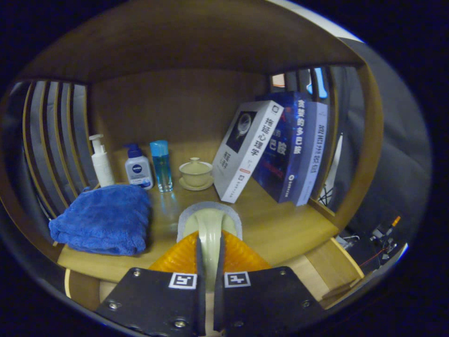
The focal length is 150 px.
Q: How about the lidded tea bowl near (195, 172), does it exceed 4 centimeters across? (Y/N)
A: Y.
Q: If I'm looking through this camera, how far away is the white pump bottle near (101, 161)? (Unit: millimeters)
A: 301 millimeters.
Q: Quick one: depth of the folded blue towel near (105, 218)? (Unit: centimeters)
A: 18.2 centimeters.
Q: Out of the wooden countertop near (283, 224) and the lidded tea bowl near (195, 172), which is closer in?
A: The wooden countertop.
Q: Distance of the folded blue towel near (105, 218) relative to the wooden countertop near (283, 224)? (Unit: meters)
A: 0.304 meters.
